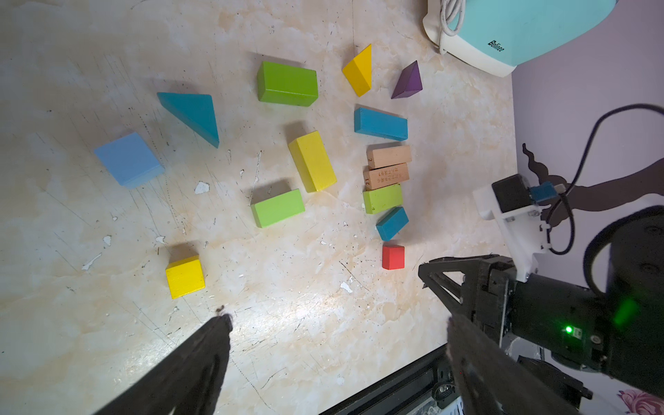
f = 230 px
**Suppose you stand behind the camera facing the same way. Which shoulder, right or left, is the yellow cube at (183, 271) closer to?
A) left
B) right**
A

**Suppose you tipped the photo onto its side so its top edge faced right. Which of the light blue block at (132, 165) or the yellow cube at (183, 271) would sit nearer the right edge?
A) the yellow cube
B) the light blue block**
B

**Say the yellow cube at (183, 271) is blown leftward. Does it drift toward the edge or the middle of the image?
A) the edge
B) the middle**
A

